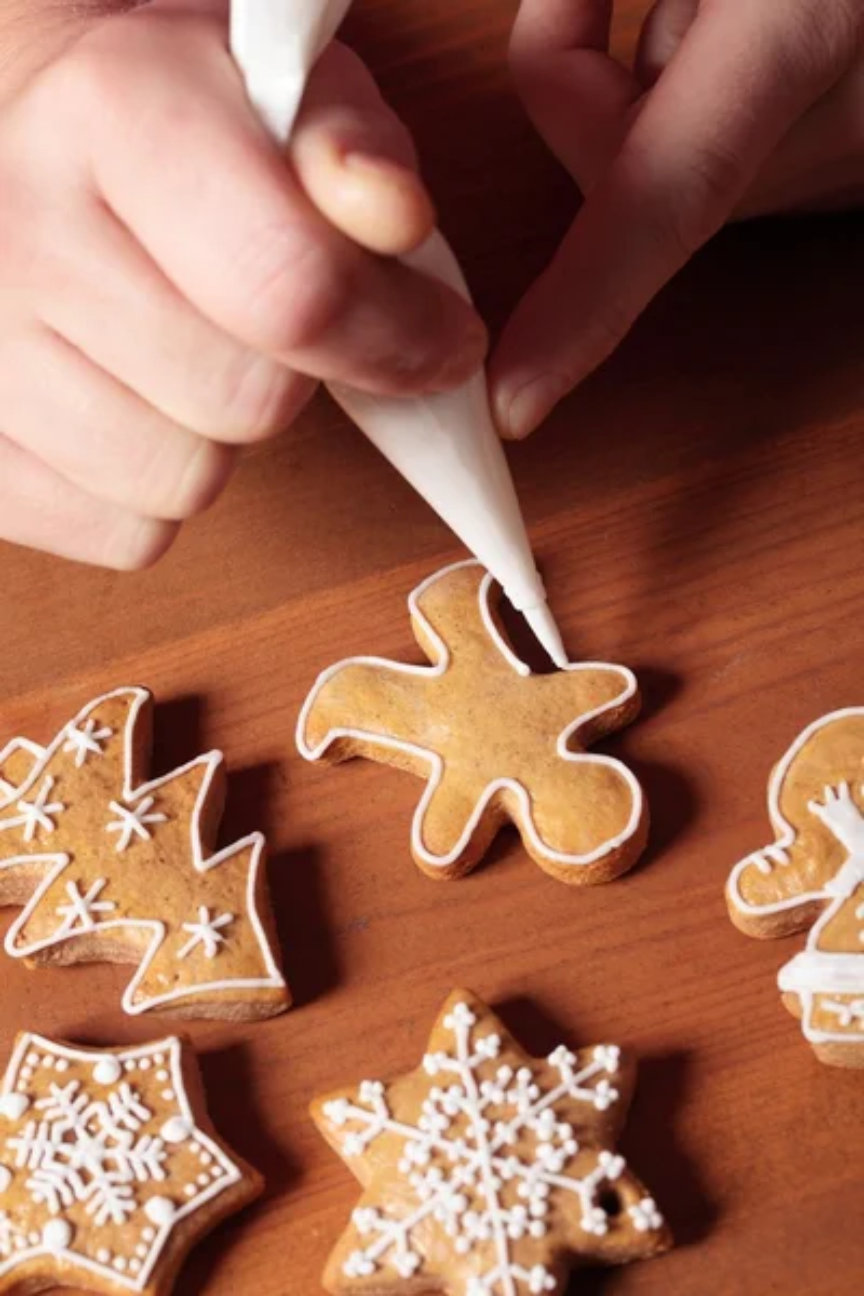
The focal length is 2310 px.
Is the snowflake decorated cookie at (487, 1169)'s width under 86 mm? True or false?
true

